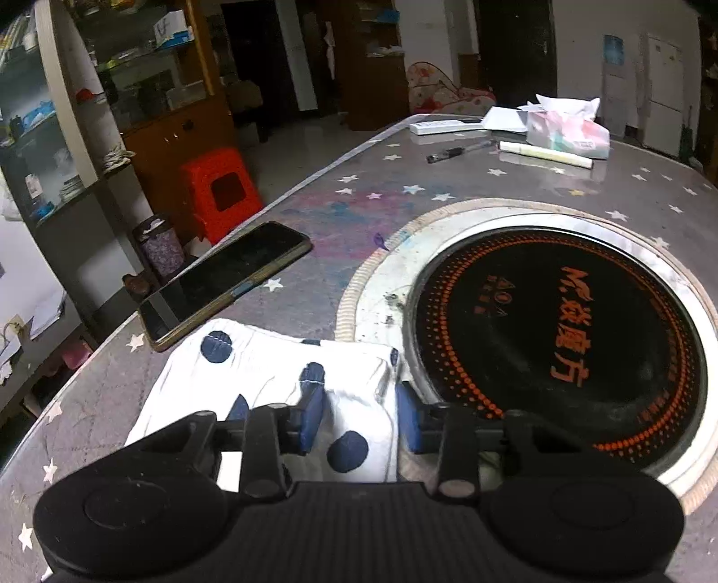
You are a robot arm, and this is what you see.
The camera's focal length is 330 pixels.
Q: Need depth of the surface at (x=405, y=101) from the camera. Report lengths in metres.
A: ~3.37 m
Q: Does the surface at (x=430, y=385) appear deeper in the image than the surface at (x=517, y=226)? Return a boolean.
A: false
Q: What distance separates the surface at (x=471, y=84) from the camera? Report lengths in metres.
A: ~3.12 m
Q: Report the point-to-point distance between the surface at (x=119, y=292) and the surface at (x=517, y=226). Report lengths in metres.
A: ~1.87 m
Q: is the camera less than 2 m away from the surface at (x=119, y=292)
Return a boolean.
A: true
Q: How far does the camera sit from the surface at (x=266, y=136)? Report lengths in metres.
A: ~3.77 m
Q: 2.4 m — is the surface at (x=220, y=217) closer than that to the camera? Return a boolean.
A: true
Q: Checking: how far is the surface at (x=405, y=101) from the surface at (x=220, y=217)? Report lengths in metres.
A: ~2.96 m
